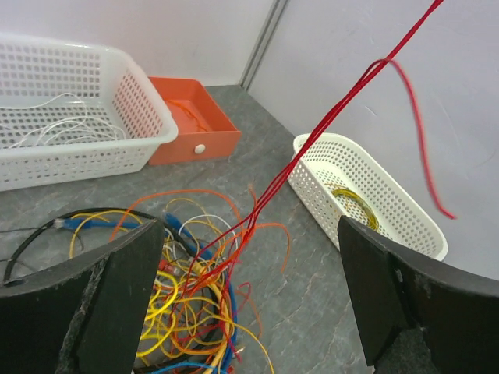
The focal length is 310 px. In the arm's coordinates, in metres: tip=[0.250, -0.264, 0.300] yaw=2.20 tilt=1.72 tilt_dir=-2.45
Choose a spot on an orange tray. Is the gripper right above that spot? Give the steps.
Orange tray: at (208, 135)
Spot straight below the gripper: below the image
Offset right in the image ≈ -0.002 m
Offset up in the image ≈ 0.390 m
Image right, in the arm's axes = (cos(yaw), sin(yaw)) = (cos(2.20), sin(2.20)) = (-0.589, 0.808)
Image up, in the arm's axes = (-sin(yaw), cos(yaw)) = (-0.808, -0.589)
Move = offset right × image right + offset up × image up = -0.002 × (-0.589, 0.808) + 0.390 × (-0.808, -0.589) = (-0.314, -0.231) m
Target = tip + move = (0.250, -0.264) + (-0.314, -0.231) = (-0.064, -0.495) m
Distance to move = √((-0.314)² + (-0.231)²) = 0.390 m
Lined up (within 0.02 m)? 0.390 ≥ 0.02, so no
